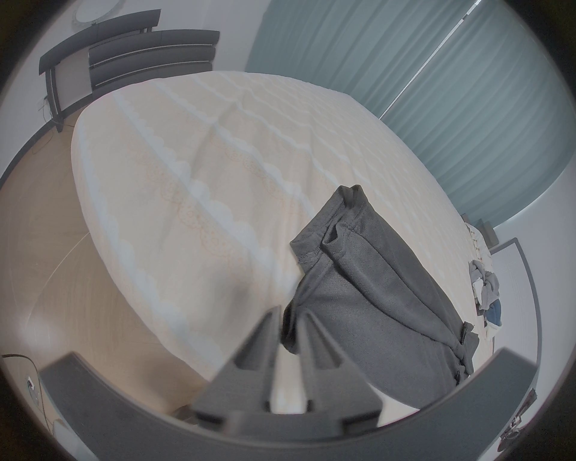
<question>Work out which of the surface at 176,251 and the surface at 360,159 is closer to the camera.</question>
<answer>surface at 176,251</answer>
<question>If you measured from the camera, would the surface at 258,147 or the surface at 418,149 be closer?</question>
<answer>surface at 258,147</answer>
<question>Find which of the surface at 400,315 and the surface at 169,195 lies farther from the camera.</question>
<answer>surface at 400,315</answer>
<question>How far away from the viewer does the surface at 295,243 sit, in centimeters? No need to be exact. Digits only.</question>
<answer>13</answer>
<question>So how far is the surface at 176,251 from the surface at 418,149, in centimeters? No need to be exact. Digits only.</question>
<answer>173</answer>
